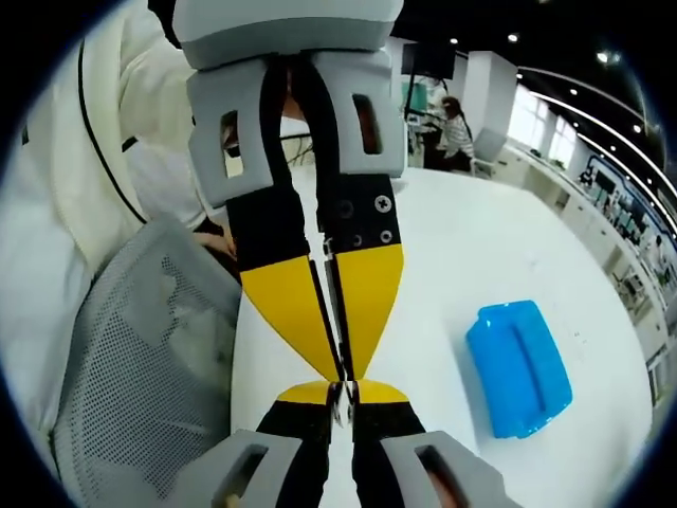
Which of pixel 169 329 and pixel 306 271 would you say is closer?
pixel 306 271

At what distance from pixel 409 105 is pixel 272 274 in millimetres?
1959

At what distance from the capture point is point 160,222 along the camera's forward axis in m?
0.188

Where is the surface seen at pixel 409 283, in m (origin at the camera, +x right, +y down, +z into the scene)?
(0.103, 0.020, 0.326)

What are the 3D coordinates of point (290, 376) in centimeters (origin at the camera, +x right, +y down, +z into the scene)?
(-5.6, 11.8, 22.4)

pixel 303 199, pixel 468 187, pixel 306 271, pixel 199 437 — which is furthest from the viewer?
pixel 468 187

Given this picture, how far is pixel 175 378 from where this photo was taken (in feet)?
0.558

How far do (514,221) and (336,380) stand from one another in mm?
694

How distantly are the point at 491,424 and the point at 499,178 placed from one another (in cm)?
345.9

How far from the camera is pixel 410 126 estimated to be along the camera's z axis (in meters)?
1.739

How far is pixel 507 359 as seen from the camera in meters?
0.230

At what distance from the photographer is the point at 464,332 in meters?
0.266

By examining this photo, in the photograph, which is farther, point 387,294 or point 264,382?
point 264,382

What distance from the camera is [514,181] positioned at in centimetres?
219.1

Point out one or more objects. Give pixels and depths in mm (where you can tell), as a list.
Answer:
- tweezers (333, 307)
- blue container (518, 365): 221 mm
- grey mesh chair (149, 361)

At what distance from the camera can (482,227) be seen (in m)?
0.459

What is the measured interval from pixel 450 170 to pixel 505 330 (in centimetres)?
206.9

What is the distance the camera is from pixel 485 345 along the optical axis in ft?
0.708
